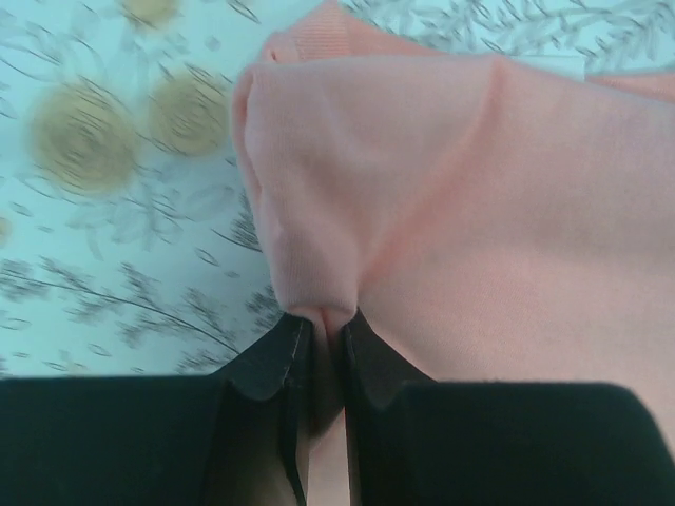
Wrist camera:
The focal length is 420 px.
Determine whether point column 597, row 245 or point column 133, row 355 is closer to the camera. Point column 597, row 245
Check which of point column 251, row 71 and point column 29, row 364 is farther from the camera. Point column 29, row 364
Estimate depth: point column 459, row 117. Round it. Roughly 13cm
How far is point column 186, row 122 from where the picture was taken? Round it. Roughly 14cm
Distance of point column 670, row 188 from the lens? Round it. Roughly 14cm
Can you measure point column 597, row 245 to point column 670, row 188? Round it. Roughly 3cm
